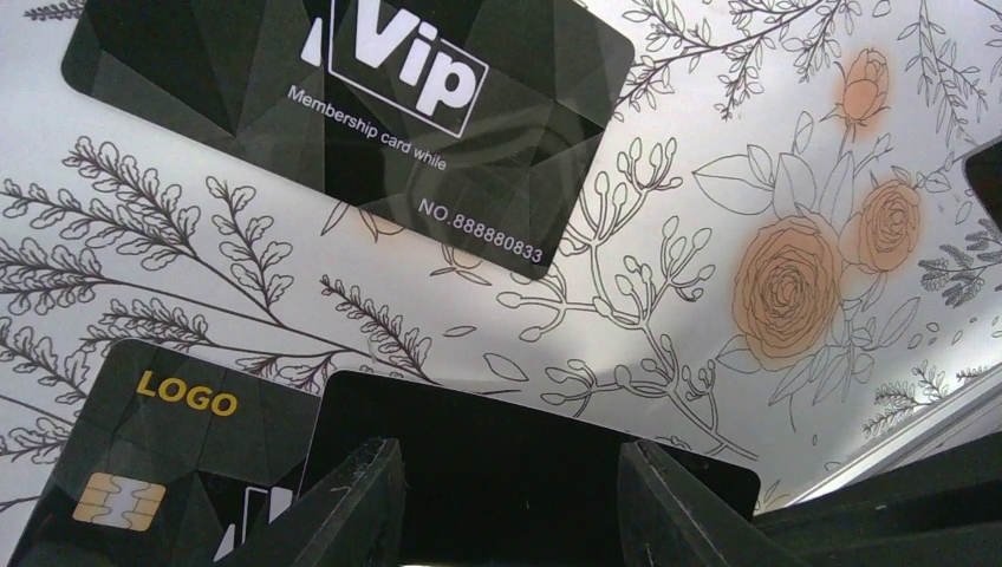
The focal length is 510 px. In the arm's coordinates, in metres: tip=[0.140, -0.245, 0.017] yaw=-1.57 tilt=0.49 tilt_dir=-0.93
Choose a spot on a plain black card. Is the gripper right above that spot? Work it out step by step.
Plain black card: pixel (509, 466)
Spot straight below the gripper: (488, 438)
Offset right in the picture ~ 0.005 m
Offset up in the picture ~ -0.007 m
Picture right, in the arm's axes = (cos(yaw), sin(yaw)) = (cos(-1.57), sin(-1.57)) = (0.001, -1.000)
Picture up, in the arm's axes = (-sin(yaw), cos(yaw)) = (1.000, 0.001)
Move = offset right * picture right + offset up * picture up = 0.005 * (0.001, -1.000) + (-0.007) * (1.000, 0.001) = (-0.007, -0.005) m
Goal = tip + move = (0.140, -0.245) + (-0.007, -0.005) = (0.133, -0.250) m
Distance to move = sqrt((-0.007)**2 + (-0.005)**2) = 0.009 m
Lined up (within 0.02 m)? 0.009 < 0.02, so yes
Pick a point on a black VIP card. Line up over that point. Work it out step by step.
Black VIP card: pixel (425, 106)
Spot straight below the gripper: (488, 438)
Offset right in the picture ~ -0.010 m
Offset up in the picture ~ 0.066 m
Picture right, in the arm's axes = (cos(yaw), sin(yaw)) = (cos(-1.57), sin(-1.57)) = (0.001, -1.000)
Picture up, in the arm's axes = (-sin(yaw), cos(yaw)) = (1.000, 0.001)
Move = offset right * picture right + offset up * picture up = -0.010 * (0.001, -1.000) + 0.066 * (1.000, 0.001) = (0.066, 0.010) m
Goal = tip + move = (0.140, -0.245) + (0.066, 0.010) = (0.206, -0.235) m
Distance to move = sqrt(0.066**2 + 0.010**2) = 0.067 m
Lined up to begin with (within 0.02 m)? 0.067 >= 0.02, so no
